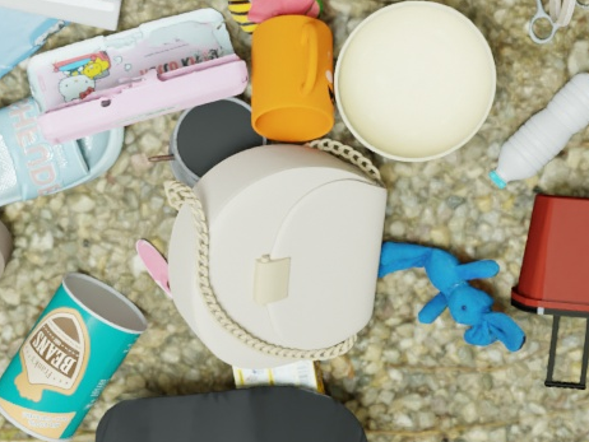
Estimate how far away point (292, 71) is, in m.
1.062
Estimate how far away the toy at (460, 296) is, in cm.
117.6
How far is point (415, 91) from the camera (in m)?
1.092
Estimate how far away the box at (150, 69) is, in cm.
111.0
